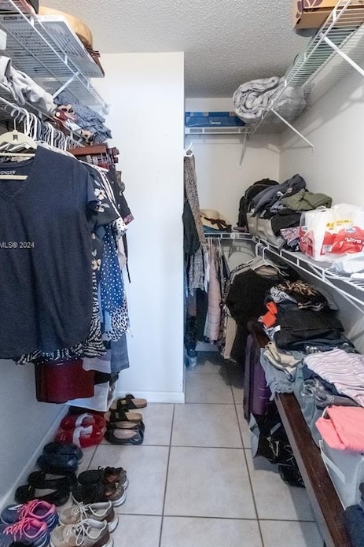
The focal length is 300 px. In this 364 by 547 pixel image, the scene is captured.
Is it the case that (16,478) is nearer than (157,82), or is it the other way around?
(16,478)

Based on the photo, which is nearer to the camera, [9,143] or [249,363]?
[9,143]

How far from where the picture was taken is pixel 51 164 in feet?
3.24

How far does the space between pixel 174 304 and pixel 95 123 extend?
4.08 ft

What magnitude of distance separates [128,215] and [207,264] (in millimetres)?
917

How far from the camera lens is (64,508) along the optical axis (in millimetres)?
1481

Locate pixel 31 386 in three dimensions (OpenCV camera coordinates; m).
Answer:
(-0.79, 0.57, 1.64)

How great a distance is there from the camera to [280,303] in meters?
1.57

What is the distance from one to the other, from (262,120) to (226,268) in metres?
1.15

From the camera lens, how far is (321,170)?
1.74 meters

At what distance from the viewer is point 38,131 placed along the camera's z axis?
3.64ft

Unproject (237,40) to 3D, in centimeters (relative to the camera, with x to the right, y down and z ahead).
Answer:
(32, -134, 161)

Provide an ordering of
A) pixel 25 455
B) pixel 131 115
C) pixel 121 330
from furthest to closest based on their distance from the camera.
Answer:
1. pixel 131 115
2. pixel 25 455
3. pixel 121 330

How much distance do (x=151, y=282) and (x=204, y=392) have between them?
3.08 ft

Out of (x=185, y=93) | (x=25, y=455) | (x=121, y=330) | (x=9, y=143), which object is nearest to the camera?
(x=9, y=143)

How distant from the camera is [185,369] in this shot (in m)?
2.59

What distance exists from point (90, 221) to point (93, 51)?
942mm

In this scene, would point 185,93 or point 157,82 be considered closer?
point 157,82

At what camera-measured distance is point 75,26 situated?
117 cm

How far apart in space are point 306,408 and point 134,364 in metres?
1.39

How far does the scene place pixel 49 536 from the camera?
1.35 m

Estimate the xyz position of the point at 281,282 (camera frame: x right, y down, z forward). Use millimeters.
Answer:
(602, 46, 1828)

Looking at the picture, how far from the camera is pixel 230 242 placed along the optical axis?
109 inches
